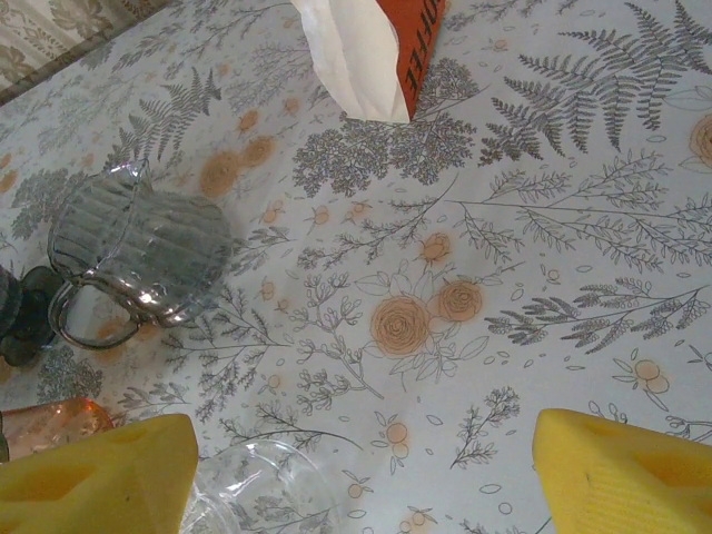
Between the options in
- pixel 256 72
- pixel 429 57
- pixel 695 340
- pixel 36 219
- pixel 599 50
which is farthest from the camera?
pixel 36 219

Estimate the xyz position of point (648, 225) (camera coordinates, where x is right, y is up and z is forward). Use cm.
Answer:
(16.3, 2.3, 24.3)

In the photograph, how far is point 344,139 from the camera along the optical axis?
0.345m

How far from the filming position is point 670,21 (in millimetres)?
274

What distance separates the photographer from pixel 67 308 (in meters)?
0.408

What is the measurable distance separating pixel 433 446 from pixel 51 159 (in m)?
0.527

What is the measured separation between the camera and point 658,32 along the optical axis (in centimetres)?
27.5

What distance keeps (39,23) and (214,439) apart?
1.896ft

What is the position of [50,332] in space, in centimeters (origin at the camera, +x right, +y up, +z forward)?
(-27.9, -5.9, 38.8)

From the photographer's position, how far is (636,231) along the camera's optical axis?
0.800 feet

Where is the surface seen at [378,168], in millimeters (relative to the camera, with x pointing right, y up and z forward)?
(15, 73, 324)

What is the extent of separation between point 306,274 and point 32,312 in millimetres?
278

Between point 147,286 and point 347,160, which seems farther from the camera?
point 347,160

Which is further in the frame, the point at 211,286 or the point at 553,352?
the point at 211,286

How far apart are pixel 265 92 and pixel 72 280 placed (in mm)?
228

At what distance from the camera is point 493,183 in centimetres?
28.6

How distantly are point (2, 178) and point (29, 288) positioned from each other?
22.1 cm

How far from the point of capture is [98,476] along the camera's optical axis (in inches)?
2.58

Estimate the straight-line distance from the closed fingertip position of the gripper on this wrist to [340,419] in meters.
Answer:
0.193

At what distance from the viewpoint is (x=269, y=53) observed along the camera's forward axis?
41.2 cm

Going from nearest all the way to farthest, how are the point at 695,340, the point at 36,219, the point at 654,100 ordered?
the point at 695,340 < the point at 654,100 < the point at 36,219

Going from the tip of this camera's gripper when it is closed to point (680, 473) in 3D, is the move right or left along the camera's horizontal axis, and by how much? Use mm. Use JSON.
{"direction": "right", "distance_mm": 52}

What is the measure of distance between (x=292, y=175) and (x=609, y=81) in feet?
0.767

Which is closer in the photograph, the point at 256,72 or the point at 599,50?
the point at 599,50

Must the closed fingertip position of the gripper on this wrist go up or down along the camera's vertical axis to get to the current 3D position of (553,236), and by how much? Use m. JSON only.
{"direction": "up", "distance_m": 0.054}

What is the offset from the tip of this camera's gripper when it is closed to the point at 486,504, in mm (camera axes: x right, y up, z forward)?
(67, -92, 138)

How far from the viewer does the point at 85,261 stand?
29.3 centimetres
